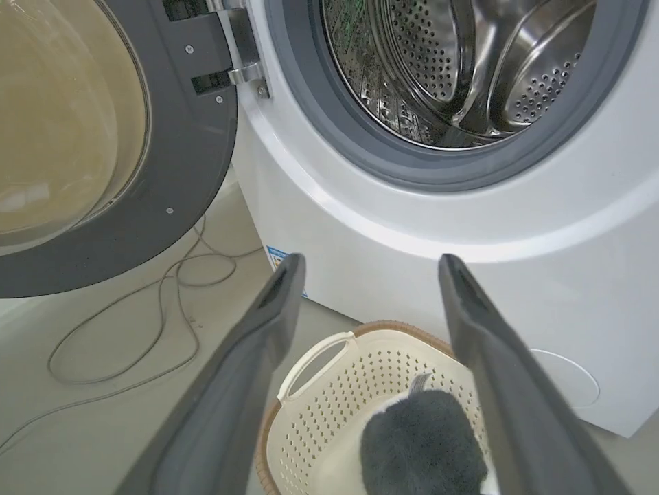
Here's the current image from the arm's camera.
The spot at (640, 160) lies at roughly twenty-two centimetres from the camera.
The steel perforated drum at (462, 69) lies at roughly sixty centimetres from the camera.
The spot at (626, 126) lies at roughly twenty-two centimetres from the camera.
